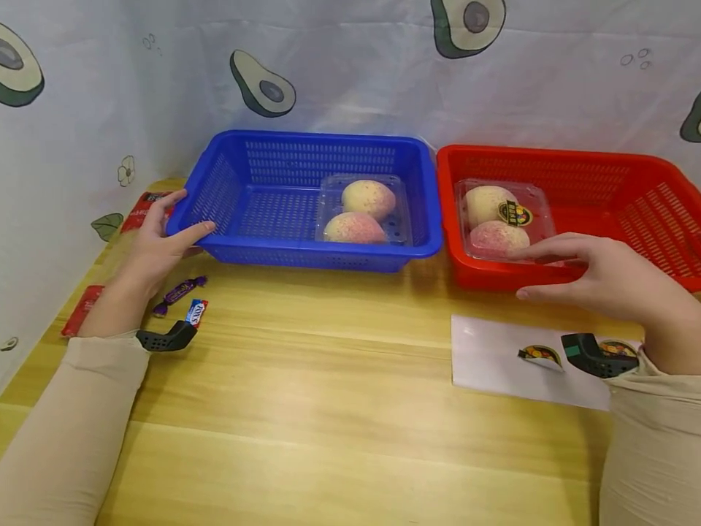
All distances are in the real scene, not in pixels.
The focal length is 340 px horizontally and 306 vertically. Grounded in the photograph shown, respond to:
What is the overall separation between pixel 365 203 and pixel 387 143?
0.132m

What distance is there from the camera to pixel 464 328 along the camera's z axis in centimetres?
46.0

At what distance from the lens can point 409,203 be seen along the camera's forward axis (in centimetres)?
50.9

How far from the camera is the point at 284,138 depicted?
1.855ft

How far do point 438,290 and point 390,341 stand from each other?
11.5cm

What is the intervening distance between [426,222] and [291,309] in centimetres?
22.5

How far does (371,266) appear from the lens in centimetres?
49.0

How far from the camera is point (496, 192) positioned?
0.514 metres

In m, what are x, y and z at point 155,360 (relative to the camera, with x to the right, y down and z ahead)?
(-0.248, 0.137, 0.421)

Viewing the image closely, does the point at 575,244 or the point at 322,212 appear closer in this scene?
the point at 575,244

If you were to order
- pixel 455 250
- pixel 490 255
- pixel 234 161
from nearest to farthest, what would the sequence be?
pixel 455 250 < pixel 490 255 < pixel 234 161

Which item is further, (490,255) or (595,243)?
(490,255)

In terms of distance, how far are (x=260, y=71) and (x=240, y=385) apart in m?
0.461

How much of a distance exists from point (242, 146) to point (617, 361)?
583mm

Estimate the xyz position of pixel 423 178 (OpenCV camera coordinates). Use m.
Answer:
(0.106, -0.138, 0.504)

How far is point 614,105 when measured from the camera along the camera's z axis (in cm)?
48.9

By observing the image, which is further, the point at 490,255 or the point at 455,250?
the point at 490,255

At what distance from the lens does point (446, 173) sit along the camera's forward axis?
19.67 inches

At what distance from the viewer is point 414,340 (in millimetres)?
450

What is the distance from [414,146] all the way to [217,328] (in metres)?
0.423

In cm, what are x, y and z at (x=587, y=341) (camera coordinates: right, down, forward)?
(22.5, 8.3, 33.8)

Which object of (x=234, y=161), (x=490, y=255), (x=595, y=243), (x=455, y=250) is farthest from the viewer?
(x=234, y=161)

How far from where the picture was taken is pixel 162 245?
385 millimetres
